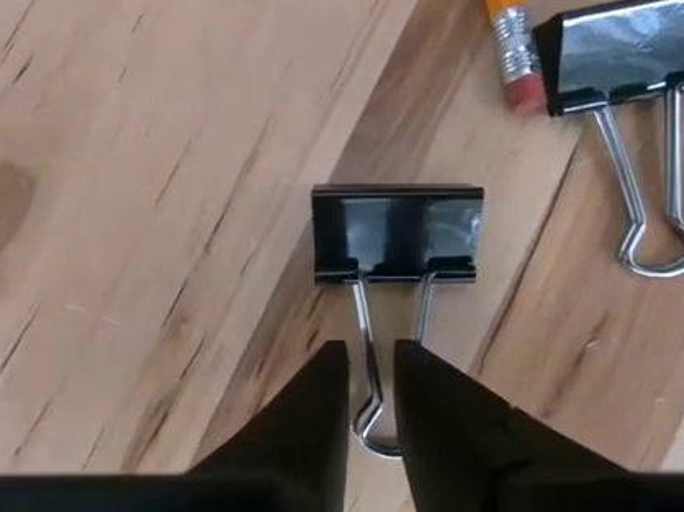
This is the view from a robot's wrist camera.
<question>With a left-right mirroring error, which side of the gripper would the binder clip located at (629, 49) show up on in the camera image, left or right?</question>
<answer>Left</answer>
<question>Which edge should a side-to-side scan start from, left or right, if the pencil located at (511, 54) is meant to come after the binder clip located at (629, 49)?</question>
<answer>Right</answer>
